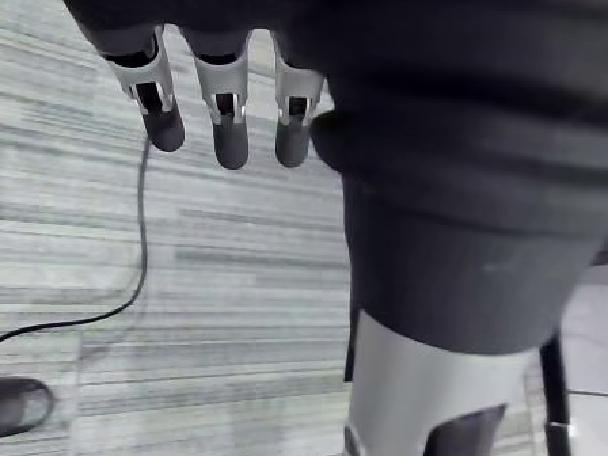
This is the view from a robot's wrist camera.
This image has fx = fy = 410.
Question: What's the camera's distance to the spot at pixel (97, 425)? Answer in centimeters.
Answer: 59.0

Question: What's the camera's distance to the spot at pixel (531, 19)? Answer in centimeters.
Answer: 4.1

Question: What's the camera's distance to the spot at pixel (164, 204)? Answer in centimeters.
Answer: 69.1

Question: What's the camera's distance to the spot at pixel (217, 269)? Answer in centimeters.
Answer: 71.6

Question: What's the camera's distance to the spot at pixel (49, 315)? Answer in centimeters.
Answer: 58.6

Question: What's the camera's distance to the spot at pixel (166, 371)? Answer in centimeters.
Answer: 64.7

